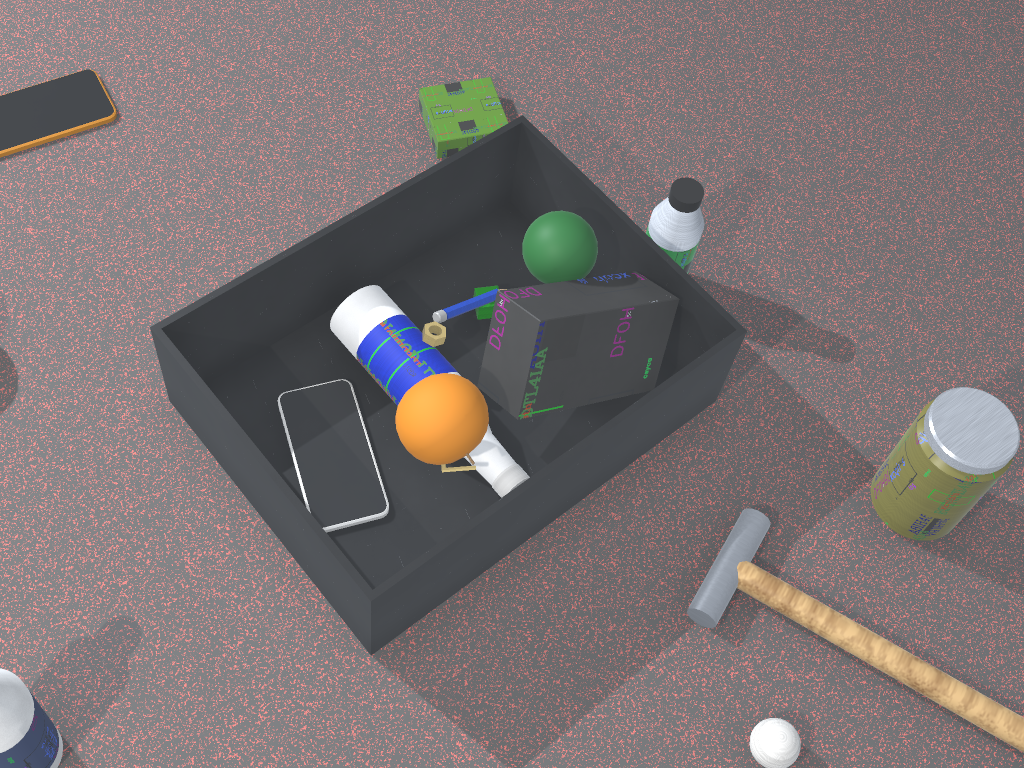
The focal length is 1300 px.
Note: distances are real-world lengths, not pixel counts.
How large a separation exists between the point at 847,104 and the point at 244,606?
847 mm

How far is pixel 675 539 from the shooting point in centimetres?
113.7

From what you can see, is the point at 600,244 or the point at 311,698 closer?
the point at 311,698

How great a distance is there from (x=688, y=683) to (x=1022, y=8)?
37.41 inches

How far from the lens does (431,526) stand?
44.03 inches

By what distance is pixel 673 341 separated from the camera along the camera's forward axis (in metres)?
1.204

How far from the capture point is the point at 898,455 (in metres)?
1.110

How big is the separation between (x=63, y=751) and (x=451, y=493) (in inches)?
14.70

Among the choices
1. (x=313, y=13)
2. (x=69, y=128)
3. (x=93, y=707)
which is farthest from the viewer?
(x=313, y=13)

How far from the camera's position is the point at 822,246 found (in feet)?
4.333

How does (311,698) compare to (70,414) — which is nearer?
(311,698)

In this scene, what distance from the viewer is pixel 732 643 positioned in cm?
109.2

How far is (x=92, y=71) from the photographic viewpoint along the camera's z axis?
52.76 inches

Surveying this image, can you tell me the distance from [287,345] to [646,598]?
400 mm

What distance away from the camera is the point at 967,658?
110.5 cm

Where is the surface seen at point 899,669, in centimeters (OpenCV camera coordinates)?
(32.0, 23.6, 107.0)

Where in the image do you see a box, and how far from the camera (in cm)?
(460, 114), 133.1 cm

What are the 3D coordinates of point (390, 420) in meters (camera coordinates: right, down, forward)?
(-0.109, 0.033, 1.168)
